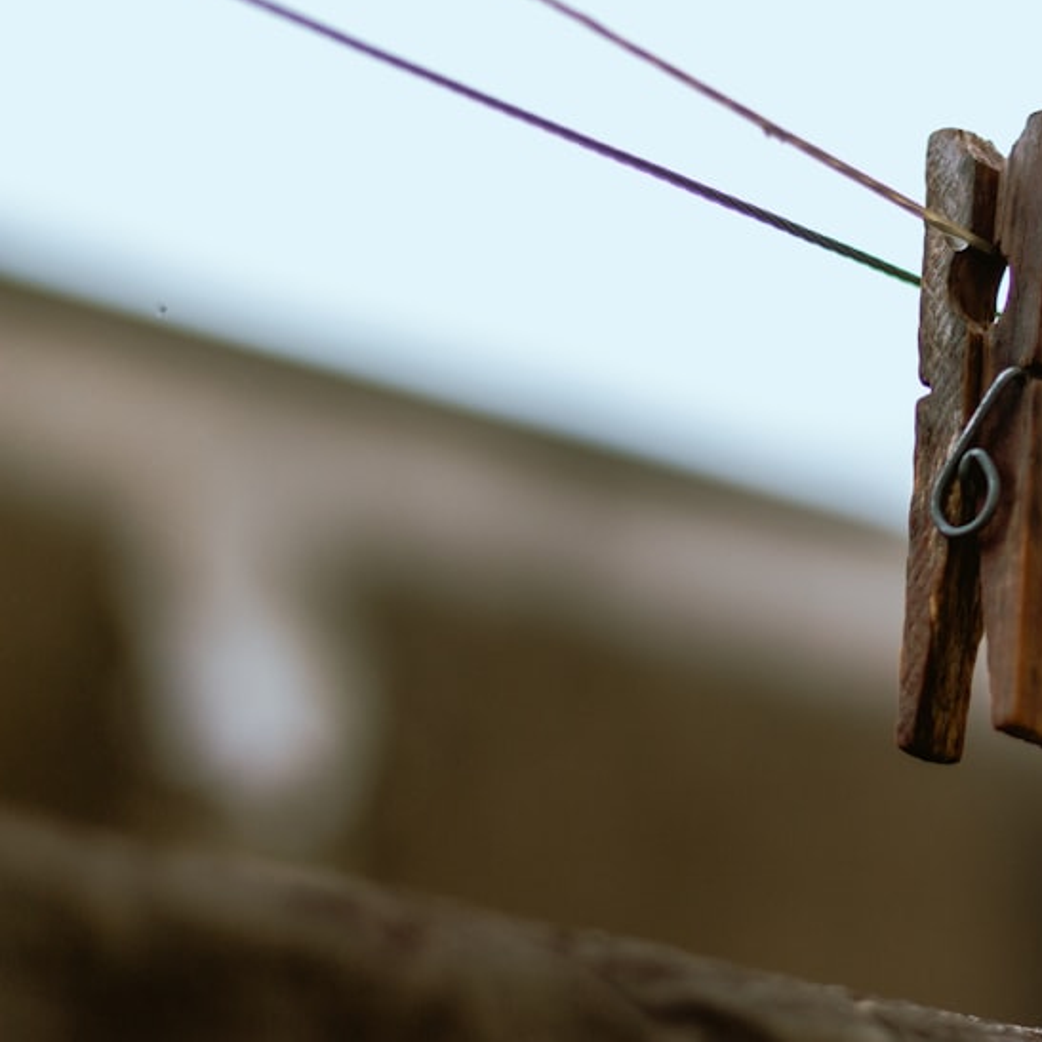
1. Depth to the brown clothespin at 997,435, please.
approx. 32 cm
